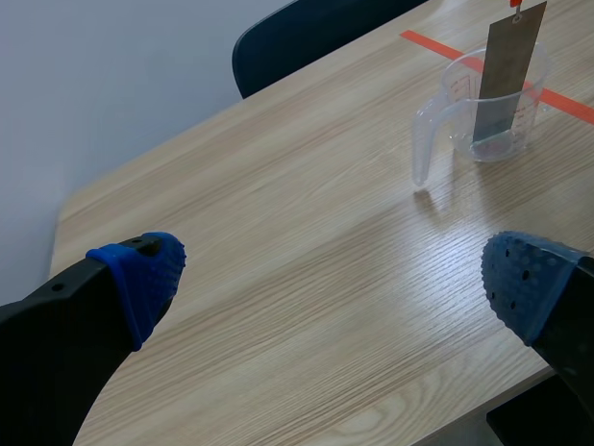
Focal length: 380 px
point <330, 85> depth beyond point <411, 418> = 346 millimetres
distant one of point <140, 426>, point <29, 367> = Point <140, 426>
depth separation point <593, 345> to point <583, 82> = 347 millimetres
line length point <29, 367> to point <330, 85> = 604 millimetres
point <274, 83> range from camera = 694 millimetres
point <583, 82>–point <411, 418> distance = 416 millimetres
